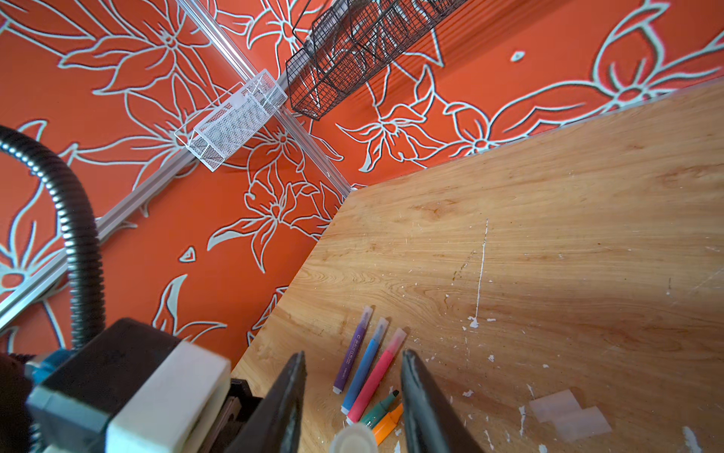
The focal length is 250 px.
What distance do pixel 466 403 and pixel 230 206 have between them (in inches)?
27.29

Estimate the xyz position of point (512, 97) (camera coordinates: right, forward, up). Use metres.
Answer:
(0.304, 0.485, 0.217)

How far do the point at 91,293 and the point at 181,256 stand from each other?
25.24 inches

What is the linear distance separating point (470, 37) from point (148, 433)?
0.588m

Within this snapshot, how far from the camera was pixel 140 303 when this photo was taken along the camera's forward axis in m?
0.587

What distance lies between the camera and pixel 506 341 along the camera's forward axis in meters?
0.287

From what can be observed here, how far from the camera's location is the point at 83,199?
0.104 metres

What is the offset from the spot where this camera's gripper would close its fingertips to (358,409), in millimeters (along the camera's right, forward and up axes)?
(7, 244, -187)

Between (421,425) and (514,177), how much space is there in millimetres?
473

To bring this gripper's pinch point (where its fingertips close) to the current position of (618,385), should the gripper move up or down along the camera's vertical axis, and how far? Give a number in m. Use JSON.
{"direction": "down", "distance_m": 0.080}

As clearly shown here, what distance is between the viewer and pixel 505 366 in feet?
0.889

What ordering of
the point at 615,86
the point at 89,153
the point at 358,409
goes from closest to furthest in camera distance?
the point at 358,409 → the point at 615,86 → the point at 89,153

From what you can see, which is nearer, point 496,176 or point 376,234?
point 496,176

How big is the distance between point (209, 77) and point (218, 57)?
2.86 inches

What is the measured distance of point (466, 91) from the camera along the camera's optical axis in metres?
0.520

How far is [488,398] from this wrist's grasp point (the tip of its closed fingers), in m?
0.252

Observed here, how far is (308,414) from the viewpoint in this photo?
1.306ft

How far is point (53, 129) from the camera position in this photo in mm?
531

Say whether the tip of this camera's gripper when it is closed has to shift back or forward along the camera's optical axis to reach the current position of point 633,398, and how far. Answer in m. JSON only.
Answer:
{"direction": "forward", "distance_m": 0.108}

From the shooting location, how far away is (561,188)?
0.368 metres

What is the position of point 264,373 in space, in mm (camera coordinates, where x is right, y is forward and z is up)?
(-191, 546, -311)

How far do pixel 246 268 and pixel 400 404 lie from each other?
57.2cm

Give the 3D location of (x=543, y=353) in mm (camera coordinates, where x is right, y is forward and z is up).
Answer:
(193, 257, -128)

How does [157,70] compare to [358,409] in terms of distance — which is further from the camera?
[157,70]

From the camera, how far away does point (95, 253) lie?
0.340ft

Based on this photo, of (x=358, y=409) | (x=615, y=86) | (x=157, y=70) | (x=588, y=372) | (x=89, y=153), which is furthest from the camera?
(x=157, y=70)

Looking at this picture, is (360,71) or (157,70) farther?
(157,70)
